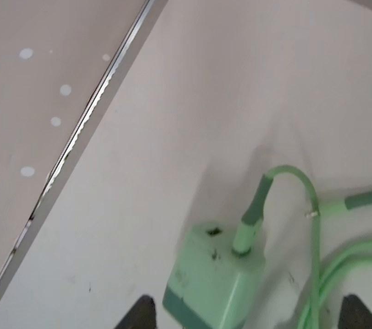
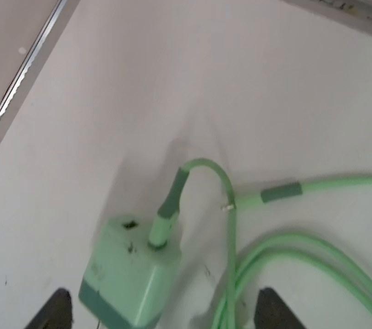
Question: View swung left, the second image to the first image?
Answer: Yes.

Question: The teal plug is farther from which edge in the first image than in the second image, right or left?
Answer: Left.

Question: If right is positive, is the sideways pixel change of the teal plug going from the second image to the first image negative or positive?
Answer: Positive.

